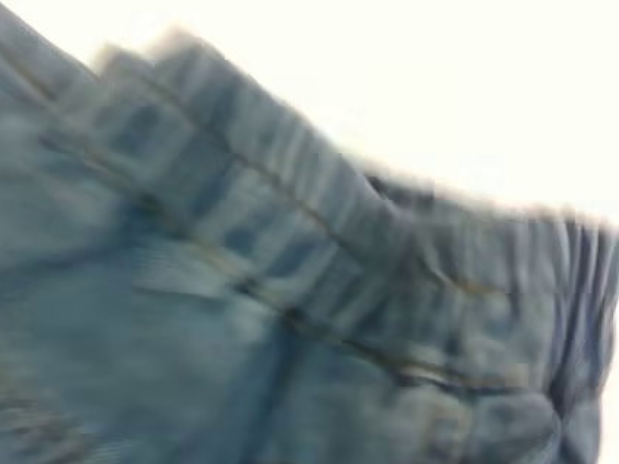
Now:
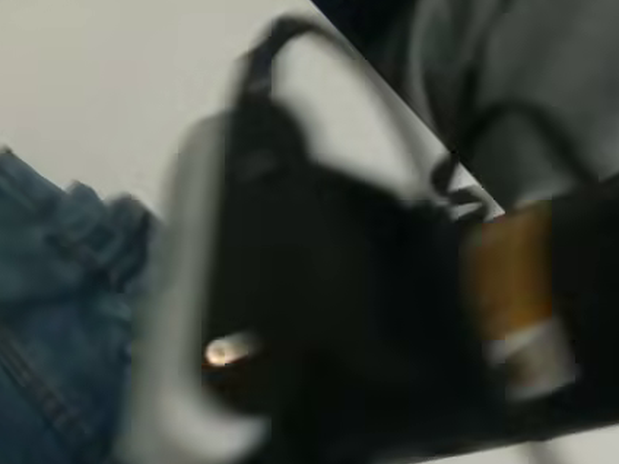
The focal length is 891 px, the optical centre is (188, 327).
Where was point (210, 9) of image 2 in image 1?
out of view
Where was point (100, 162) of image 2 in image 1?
out of view
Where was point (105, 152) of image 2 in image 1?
out of view
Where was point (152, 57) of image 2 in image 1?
out of view
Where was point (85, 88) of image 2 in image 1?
out of view
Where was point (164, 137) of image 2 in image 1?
out of view
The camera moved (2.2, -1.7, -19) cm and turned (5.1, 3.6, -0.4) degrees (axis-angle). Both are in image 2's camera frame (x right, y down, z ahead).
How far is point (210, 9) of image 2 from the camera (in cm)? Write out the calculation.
Match in image 1: out of view, so can't triangulate
Estimated depth ≈ 55.1 cm
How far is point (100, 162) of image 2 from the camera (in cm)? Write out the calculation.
Match in image 1: out of view, so can't triangulate
Estimated depth ≈ 46.2 cm
